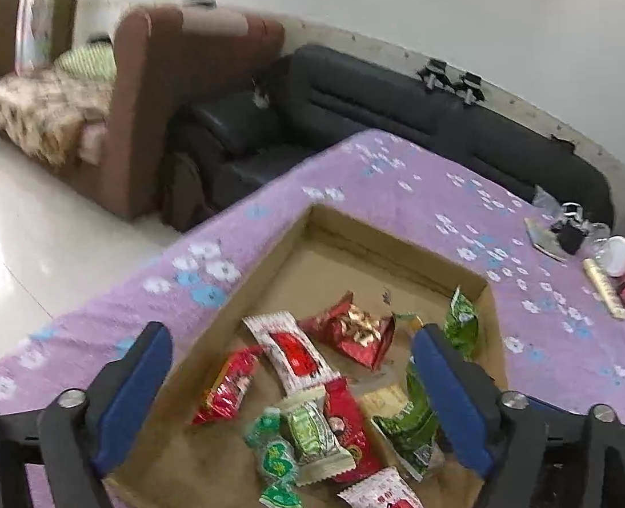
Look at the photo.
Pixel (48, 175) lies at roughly 1.48 m from the camera.
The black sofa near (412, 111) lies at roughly 1.43 m from the camera.
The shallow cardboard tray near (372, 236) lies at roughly 0.34 m from the camera.
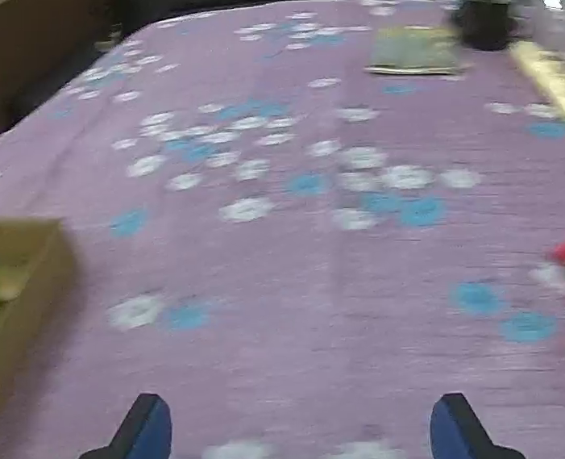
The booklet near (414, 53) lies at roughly 0.44 m from the camera.
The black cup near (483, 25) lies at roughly 0.43 m from the camera.
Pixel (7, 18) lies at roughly 1.24 m from the camera.
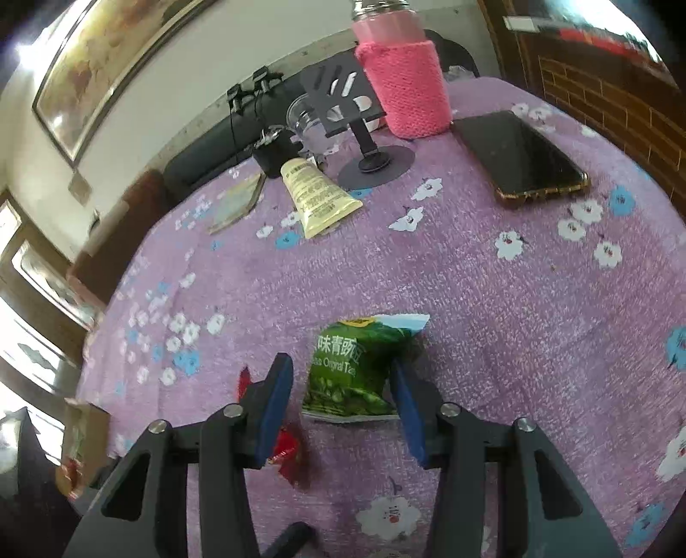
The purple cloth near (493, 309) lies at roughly 0.11 m from the camera.
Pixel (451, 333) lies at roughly 0.12 m from the camera.
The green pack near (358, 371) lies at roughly 0.10 m from the camera.
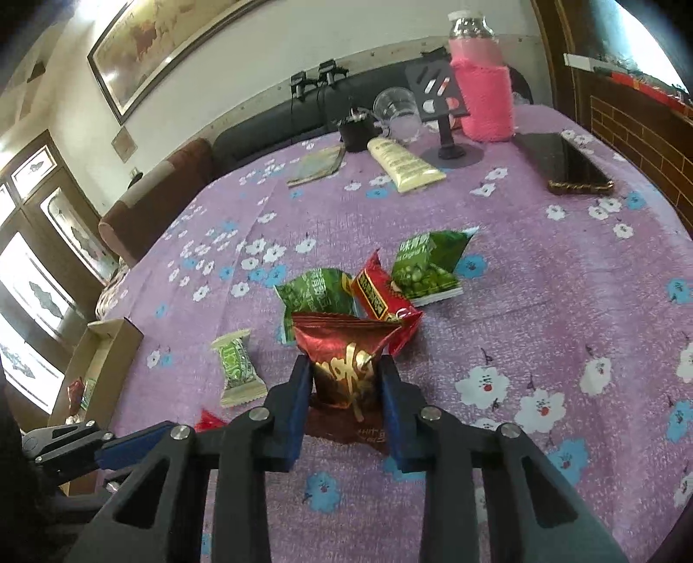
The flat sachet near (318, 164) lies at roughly 0.38 m from the camera.
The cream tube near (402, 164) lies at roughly 0.26 m from the camera.
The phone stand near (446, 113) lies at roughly 0.23 m from the camera.
